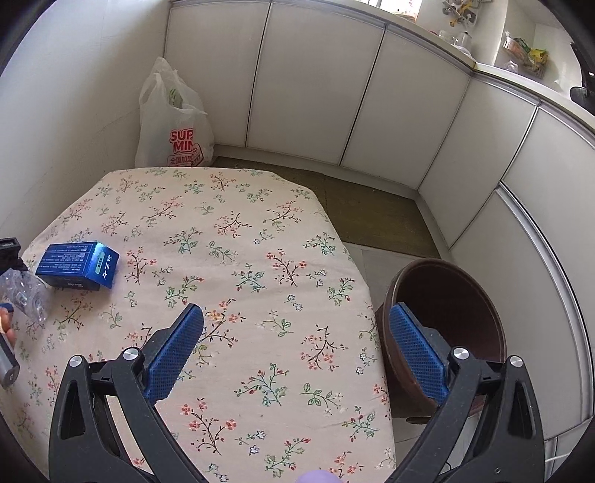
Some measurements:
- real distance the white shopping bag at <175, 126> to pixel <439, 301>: 88 cm
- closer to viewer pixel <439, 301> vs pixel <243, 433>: pixel <243, 433>
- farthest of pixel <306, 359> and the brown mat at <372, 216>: the brown mat at <372, 216>
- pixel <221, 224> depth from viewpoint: 33 cm
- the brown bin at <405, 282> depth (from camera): 31 cm
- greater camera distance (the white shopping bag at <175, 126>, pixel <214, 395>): the white shopping bag at <175, 126>
